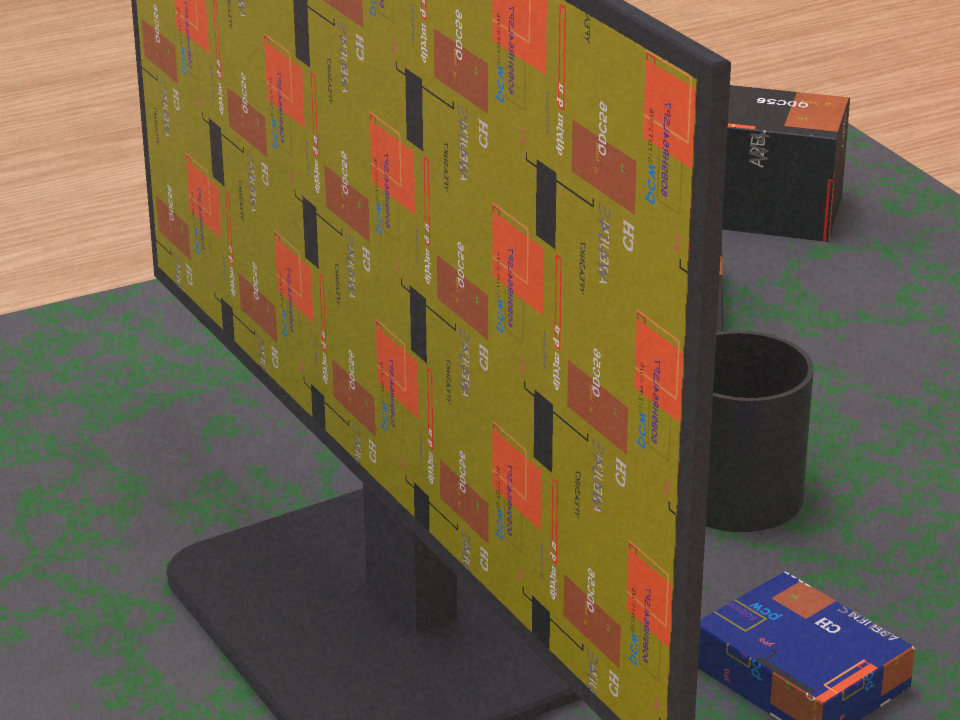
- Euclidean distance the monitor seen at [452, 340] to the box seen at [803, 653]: 0.26m.
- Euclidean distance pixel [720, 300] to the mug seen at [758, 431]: 0.20m.
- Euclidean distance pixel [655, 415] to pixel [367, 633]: 0.35m.
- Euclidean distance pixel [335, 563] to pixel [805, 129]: 0.52m.
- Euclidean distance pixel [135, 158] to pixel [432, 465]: 2.18m.
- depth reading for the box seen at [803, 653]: 1.19m.
